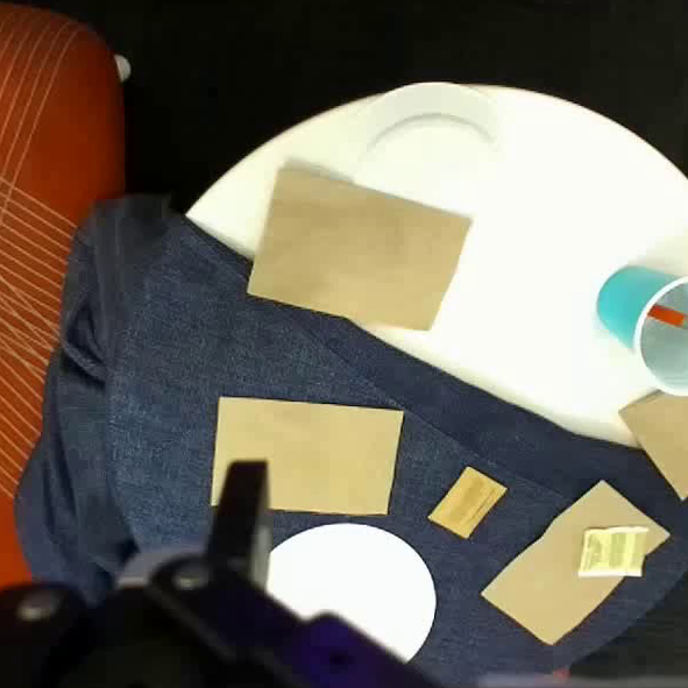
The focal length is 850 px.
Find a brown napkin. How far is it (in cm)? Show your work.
Position in the image: (357, 253)
Edge pixels: (265, 228), (449, 281)
Span in pixels = sqrt((449 - 265)^2 + (281 - 228)^2) = 191 px
Actual span: about 16.3 cm
Depth = focal length * actual span / span in pixels = 850 * 16.3 / 191 = 72.5 cm
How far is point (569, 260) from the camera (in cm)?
74.9
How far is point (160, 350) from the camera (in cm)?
72.8
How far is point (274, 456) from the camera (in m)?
0.774
